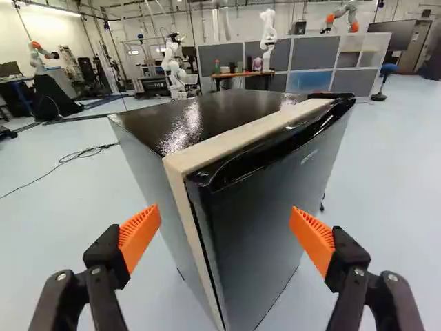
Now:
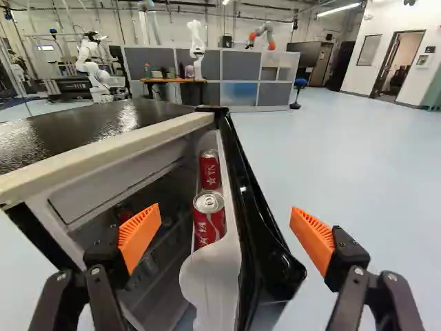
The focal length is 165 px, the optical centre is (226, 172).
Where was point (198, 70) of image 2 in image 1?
[266, 62]
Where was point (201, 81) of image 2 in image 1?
[268, 73]
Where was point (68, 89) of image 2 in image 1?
[150, 88]
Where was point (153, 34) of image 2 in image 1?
[223, 30]
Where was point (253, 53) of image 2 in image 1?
[330, 37]
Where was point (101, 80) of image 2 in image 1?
[179, 78]
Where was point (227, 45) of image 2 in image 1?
[300, 32]
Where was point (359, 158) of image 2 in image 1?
out of view
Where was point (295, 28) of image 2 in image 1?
[380, 6]
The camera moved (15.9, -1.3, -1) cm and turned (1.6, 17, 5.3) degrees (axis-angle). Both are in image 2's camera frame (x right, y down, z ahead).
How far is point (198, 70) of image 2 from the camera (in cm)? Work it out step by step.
Same point in image 1: (266, 62)
Lens distortion: small
Corrected for the turn = (266, 62) rotated by (-1.6, -17, -5.3) degrees = (206, 70)
Parallax in x = 206 - 198 = 8 px, too small to triangulate
Depth by eye ≈ 280.4 cm
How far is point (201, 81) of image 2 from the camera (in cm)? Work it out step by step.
Same point in image 1: (268, 73)
Lens distortion: small
Corrected for the turn = (268, 73) rotated by (-1.6, -17, -5.3) degrees = (209, 80)
Parallax in x = 209 - 201 = 8 px, too small to triangulate
Depth by eye ≈ 295.1 cm
